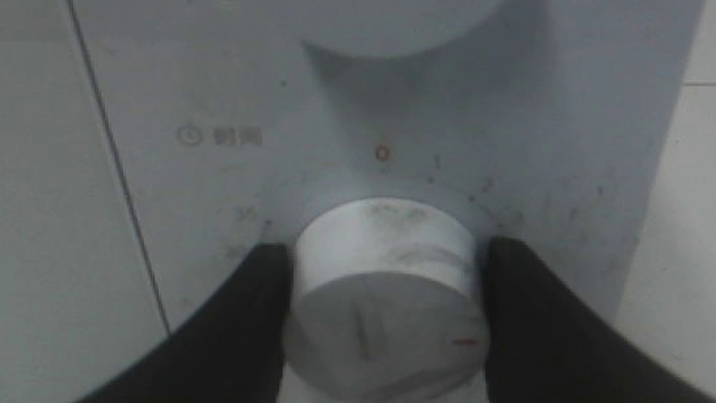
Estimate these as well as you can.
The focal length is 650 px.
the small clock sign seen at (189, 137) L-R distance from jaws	Left: 0.033m
